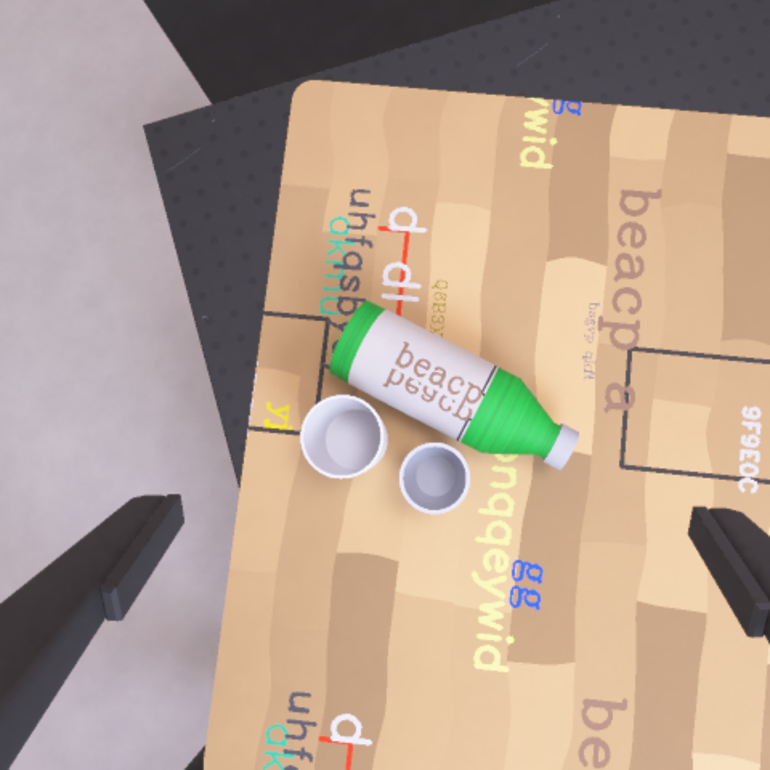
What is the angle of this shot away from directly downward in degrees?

8

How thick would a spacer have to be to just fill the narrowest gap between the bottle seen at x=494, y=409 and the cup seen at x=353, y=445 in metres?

0.008

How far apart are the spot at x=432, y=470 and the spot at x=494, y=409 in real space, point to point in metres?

0.079

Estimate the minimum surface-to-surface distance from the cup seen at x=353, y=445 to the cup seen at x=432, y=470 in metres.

0.016

